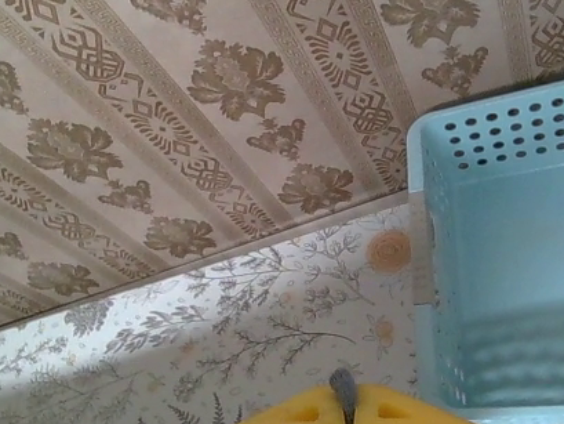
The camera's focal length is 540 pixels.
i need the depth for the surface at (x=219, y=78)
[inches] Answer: Roughly 14.6 in
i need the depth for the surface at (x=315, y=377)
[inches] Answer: Roughly 16.1 in
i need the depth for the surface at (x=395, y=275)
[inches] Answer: Roughly 16.5 in
